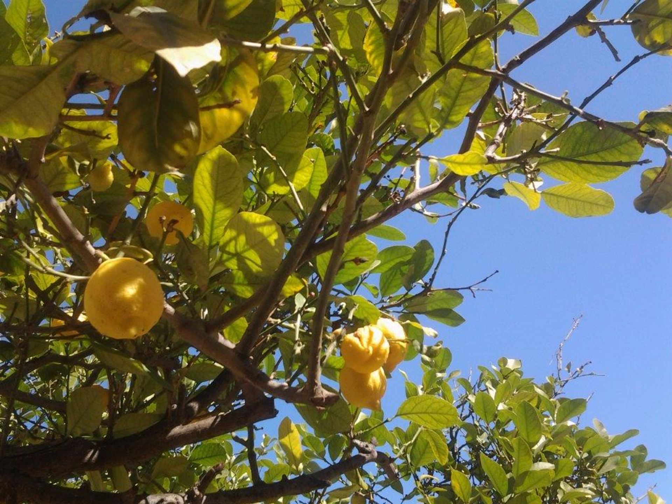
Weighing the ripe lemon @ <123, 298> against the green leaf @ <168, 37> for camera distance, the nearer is the green leaf.
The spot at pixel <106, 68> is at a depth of five hundred ninety-one millimetres.
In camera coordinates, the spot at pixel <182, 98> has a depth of six hundred fifteen millimetres.
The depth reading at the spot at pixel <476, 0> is one thousand six millimetres.
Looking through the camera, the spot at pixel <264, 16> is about seven hundred thirteen millimetres away.
